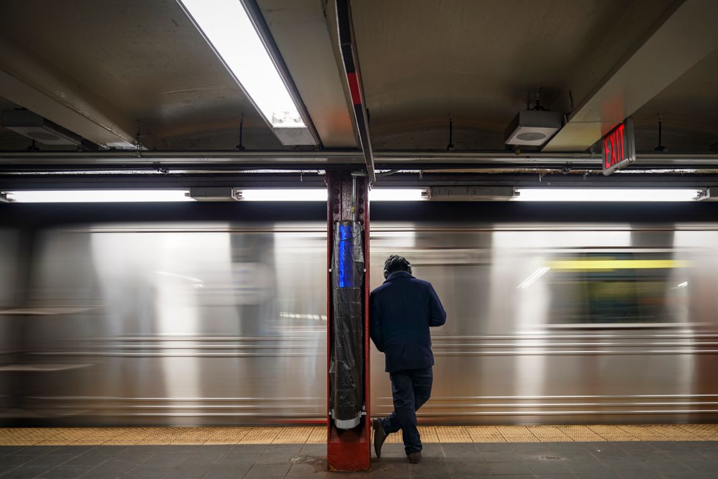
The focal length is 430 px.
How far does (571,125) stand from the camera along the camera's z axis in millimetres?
3302

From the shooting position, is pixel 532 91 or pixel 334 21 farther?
pixel 532 91

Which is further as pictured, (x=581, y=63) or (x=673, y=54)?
(x=581, y=63)

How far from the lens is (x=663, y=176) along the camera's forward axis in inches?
182

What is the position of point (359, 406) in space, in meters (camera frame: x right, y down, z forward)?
(0.00, 1.38, 3.60)

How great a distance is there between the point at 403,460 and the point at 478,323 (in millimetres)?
1722

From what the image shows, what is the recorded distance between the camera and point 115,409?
4.82 m

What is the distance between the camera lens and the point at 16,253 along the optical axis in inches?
197

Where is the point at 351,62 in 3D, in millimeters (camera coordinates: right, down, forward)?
(-31, -750, 1843)

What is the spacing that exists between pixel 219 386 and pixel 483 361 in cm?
291

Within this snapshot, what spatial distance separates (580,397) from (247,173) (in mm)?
4383

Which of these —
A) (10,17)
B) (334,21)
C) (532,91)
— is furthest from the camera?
(532,91)

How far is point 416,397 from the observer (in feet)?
12.2

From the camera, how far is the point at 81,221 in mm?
5011

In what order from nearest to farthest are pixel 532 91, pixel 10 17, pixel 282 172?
pixel 10 17, pixel 532 91, pixel 282 172

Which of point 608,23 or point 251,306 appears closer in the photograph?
point 608,23

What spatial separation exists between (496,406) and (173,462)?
3.25 m

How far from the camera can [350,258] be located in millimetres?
3636

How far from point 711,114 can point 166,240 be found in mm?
5661

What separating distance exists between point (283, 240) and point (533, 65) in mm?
3031

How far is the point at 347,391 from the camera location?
3.55 metres

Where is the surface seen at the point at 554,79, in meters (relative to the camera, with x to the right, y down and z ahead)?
(1.49, -1.22, 3.29)

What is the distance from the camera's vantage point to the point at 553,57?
303 cm
